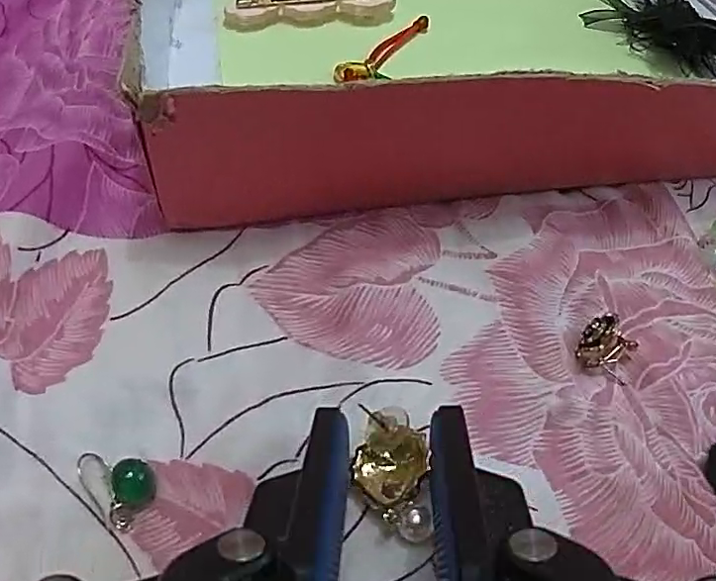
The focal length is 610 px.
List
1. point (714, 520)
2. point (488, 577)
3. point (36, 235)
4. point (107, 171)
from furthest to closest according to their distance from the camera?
1. point (107, 171)
2. point (36, 235)
3. point (714, 520)
4. point (488, 577)

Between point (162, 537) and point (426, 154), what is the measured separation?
0.110m

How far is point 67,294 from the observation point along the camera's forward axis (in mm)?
146

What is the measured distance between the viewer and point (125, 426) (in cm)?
12.8

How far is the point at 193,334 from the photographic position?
0.143 m

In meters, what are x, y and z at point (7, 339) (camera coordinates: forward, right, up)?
(0.131, -0.086, -0.012)

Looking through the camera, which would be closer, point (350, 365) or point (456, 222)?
point (350, 365)

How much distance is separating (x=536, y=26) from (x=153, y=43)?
154 millimetres

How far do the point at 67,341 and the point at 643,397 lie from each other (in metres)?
0.144

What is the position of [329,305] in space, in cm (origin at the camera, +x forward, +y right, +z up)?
(15.0, -0.7, -0.4)

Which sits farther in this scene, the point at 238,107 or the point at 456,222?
the point at 456,222

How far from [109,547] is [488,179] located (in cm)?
13.4

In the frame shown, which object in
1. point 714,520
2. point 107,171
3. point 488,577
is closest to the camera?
point 488,577

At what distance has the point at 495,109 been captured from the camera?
0.460 ft

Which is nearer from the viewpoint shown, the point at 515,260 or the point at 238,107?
the point at 238,107

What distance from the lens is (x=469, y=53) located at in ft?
0.702

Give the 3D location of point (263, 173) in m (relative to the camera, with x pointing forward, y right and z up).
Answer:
(0.147, -0.023, 0.029)

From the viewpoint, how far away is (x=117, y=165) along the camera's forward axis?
0.568ft

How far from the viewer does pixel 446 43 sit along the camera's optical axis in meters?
0.217

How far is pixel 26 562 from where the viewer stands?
10.6 centimetres

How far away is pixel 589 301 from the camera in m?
0.156

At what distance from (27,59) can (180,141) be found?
0.418ft

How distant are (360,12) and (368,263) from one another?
0.116 m
